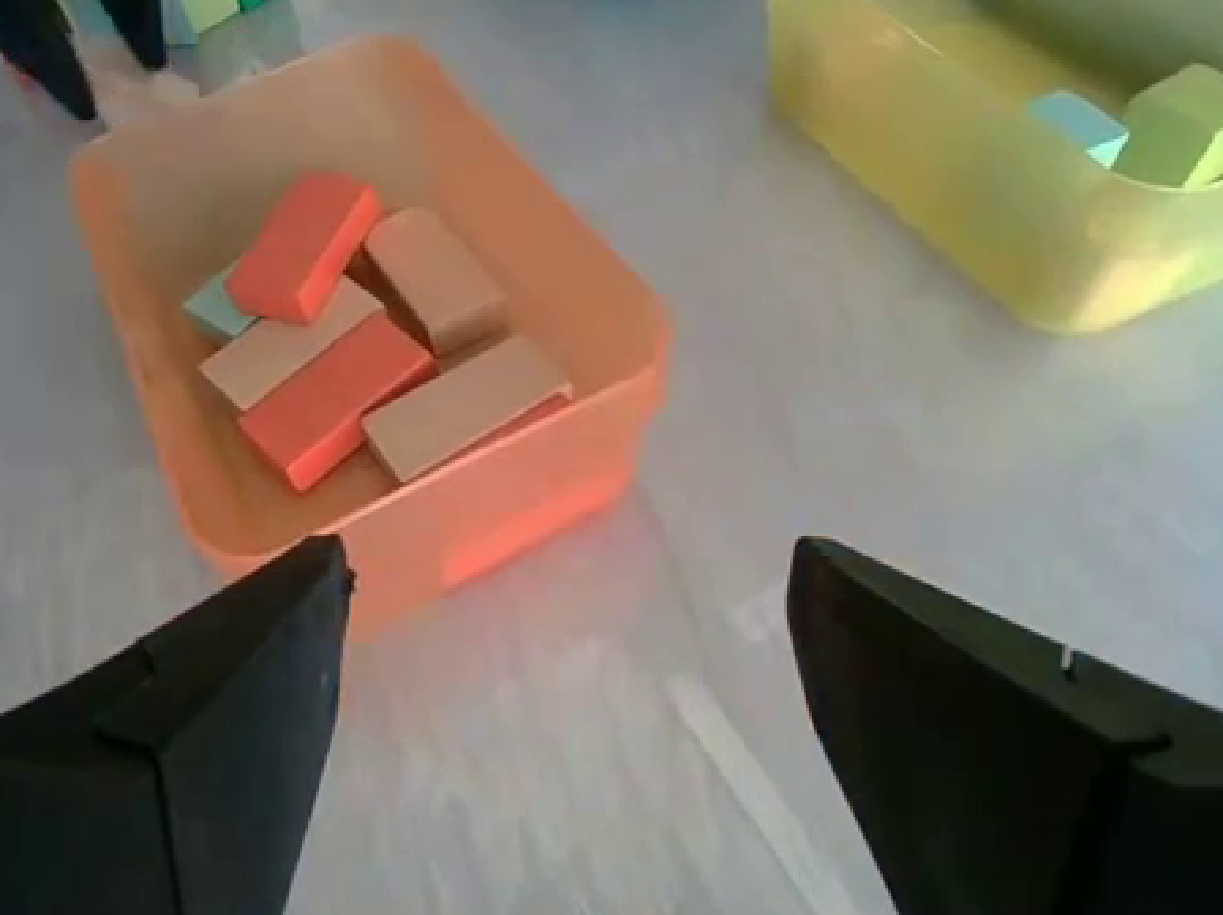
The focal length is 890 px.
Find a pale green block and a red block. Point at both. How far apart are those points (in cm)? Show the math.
Pale green block: pixel (1199, 113), depth ~ 29.2 cm
Red block: pixel (303, 423), depth ~ 27.6 cm
Offset in the image plane ~ 31.2 cm
Depth offset = 29.2 - 27.6 = 1.6 cm
Total distance = sqrt(offset in the image plane**2 + depth offset**2) = sqrt(31.2**2 + 1.6**2) = 31.2 cm
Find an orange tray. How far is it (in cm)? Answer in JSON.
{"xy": [363, 113], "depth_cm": 32.3}
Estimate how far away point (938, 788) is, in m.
0.077
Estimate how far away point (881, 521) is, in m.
0.254
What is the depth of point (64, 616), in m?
0.267
